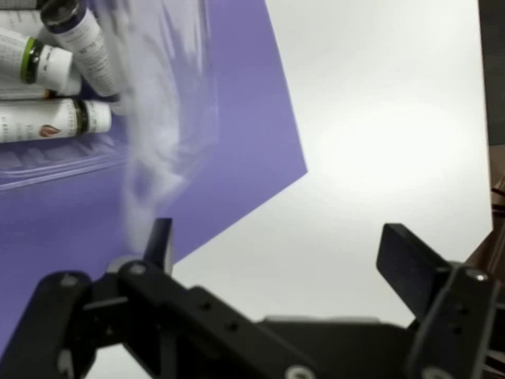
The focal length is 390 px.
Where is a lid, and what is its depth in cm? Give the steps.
Location: (97, 108)
Edges: (96, 101), (101, 132)
Span in the image = sqrt((101 - 96)^2 + (132 - 101)^2) = 31 px
Actual span ≈ 2.0 cm
Depth = focal length * actual span / span in the image = 390 * 2.0 / 31 = 25.2 cm
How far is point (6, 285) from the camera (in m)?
0.256
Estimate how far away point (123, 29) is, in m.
0.263
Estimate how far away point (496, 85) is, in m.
0.640
